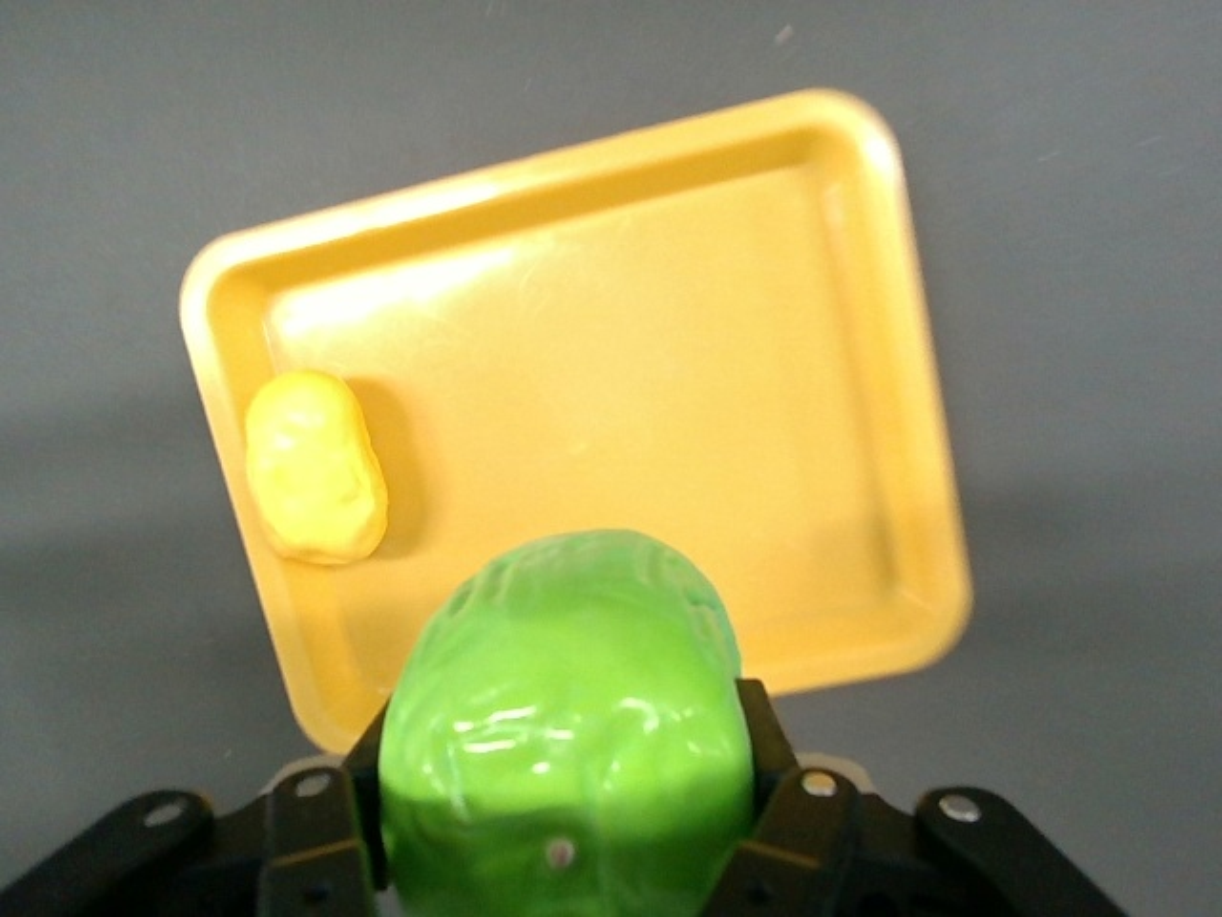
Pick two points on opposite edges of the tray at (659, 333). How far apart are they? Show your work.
Physical span ≈ 32.2 cm
Opposite edges: (237, 518), (932, 364)
Span in pixels = √((932 - 237)² + (518 - 364)²) = 712 px
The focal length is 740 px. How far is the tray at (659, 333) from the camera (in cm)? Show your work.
Depth = focal length · physical span / span in pixels = 740 · 32.2 / 712 = 33.5 cm
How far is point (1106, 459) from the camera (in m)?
0.36
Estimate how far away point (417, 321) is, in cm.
36.1
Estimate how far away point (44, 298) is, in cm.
36.9
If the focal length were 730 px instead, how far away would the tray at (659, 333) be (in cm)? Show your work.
Depth = focal length · physical span / span in pixels = 730 · 32.2 / 712 = 33.0 cm
